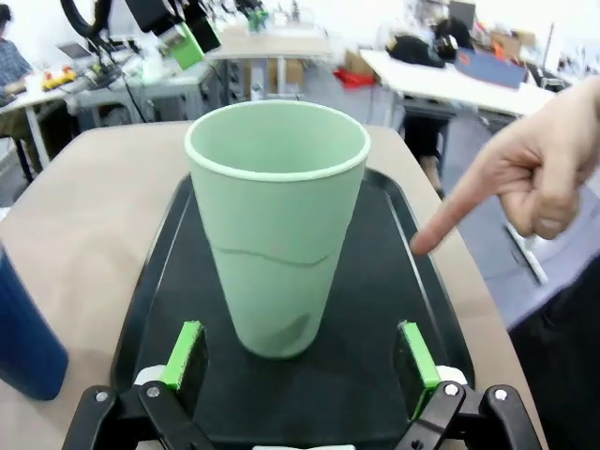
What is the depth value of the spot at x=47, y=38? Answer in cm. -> 225
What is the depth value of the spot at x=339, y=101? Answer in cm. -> 321
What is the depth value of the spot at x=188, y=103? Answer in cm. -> 132
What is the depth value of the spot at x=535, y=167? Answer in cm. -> 17
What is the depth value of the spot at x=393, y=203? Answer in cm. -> 39
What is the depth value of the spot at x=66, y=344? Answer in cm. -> 23
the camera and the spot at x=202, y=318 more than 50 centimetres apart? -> no
